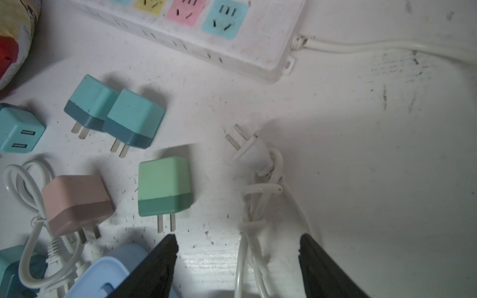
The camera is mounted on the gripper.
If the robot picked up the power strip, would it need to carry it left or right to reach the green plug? Left.
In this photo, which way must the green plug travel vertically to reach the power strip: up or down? Up.
